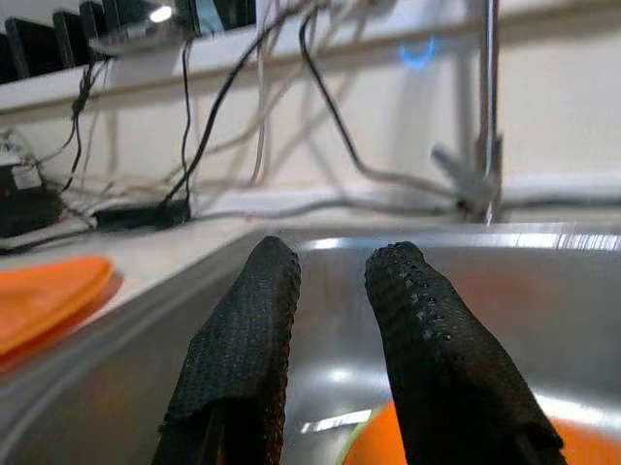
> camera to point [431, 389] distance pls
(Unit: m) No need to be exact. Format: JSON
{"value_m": 0.07}
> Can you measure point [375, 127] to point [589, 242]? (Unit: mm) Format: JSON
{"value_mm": 257}
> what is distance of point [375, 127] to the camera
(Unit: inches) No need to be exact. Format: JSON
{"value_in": 19}
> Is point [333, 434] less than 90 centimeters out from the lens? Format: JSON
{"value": true}
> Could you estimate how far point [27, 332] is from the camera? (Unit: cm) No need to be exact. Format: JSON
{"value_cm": 26}
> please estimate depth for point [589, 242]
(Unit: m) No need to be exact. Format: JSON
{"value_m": 0.34}
